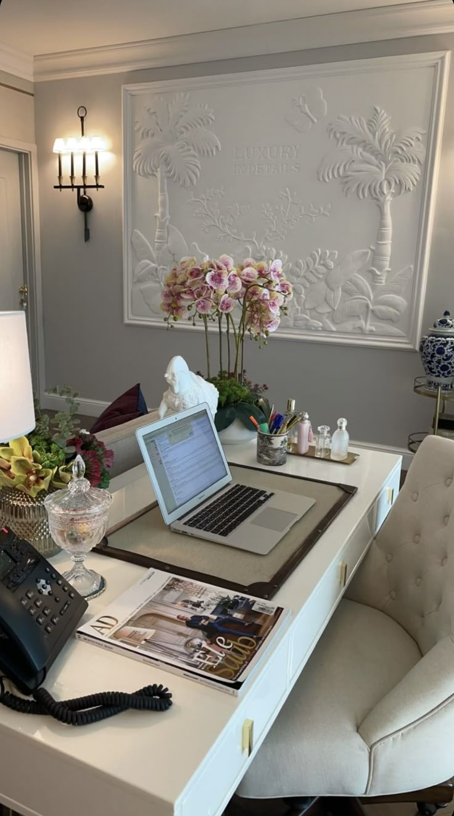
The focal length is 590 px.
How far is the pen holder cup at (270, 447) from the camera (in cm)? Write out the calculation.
Endpoints: (272, 433), (272, 466)
Real size: about 9.7 cm
Apparent size = 466 - 433 = 33 px
Distance from the camera = focal length * real size / apparent size = 590 * 9.7 / 33 = 173.4 cm
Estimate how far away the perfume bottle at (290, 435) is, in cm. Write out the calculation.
Endpoints: (288, 399), (291, 449)
Real size: about 16.0 cm
Apparent size = sqrt((291 - 288)^2 + (449 - 399)^2) = 50 px
Distance from the camera = focal length * real size / apparent size = 590 * 16.0 / 50 = 188.8 cm
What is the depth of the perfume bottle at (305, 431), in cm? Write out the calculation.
Endpoints: (305, 412), (304, 454)
Real size: about 13.4 cm
Apparent size = sqrt((305 - 304)^2 + (454 - 412)^2) = 42 px
Distance from the camera = focal length * real size / apparent size = 590 * 13.4 / 42 = 188.2 cm
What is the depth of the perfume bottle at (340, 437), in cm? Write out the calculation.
Endpoints: (341, 418), (338, 461)
Real size: about 13.2 cm
Apparent size = sqrt((341 - 338)^2 + (461 - 418)^2) = 43 px
Distance from the camera = focal length * real size / apparent size = 590 * 13.2 / 43 = 181.1 cm
